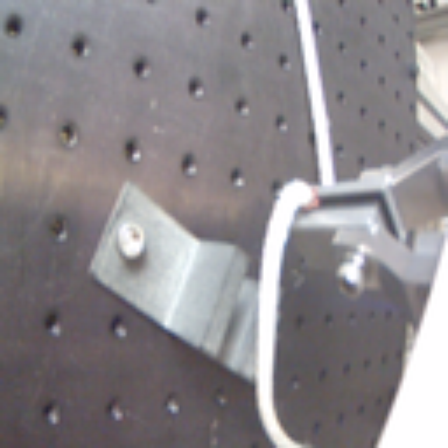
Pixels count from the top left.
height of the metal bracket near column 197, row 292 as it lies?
28 millimeters.
